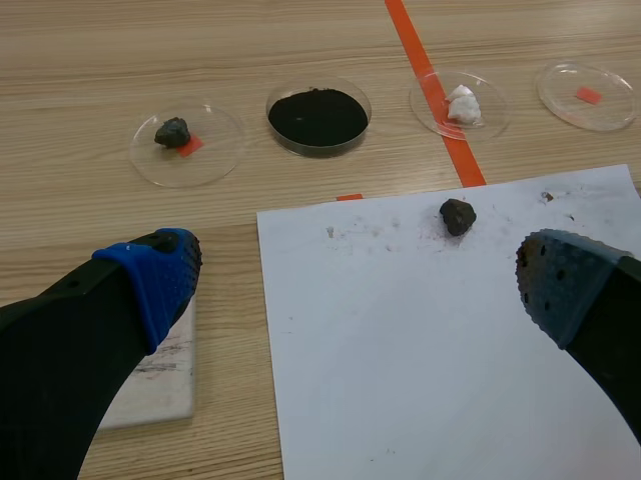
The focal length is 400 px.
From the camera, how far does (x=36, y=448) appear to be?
0.201 feet

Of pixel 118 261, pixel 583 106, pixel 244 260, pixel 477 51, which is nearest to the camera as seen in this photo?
pixel 118 261

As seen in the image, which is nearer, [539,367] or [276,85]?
[539,367]

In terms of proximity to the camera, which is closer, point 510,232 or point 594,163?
point 510,232

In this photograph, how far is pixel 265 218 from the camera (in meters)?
0.29

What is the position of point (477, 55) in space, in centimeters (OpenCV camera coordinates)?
(15.6, -19.6, 39.8)

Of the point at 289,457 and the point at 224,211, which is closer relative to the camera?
the point at 289,457

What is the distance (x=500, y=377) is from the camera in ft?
0.78

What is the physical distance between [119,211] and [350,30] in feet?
0.96

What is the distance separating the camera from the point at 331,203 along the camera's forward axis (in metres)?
0.29

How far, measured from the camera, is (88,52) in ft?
1.22

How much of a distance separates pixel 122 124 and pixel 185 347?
0.21 meters

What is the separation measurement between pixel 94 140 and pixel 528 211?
34.8cm

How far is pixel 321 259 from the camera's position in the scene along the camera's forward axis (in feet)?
0.89

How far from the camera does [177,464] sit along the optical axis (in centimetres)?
20.6

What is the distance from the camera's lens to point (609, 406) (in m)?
0.23

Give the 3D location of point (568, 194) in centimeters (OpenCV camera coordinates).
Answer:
(19.1, -4.1, 30.5)

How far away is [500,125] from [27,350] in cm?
37.3

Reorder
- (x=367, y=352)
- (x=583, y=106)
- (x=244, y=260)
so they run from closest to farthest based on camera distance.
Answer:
(x=367, y=352) → (x=244, y=260) → (x=583, y=106)

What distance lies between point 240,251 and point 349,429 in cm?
13.3

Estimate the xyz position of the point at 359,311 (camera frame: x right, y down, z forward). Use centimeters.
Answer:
(2.3, 4.1, 25.4)

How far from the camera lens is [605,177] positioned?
1.017 feet
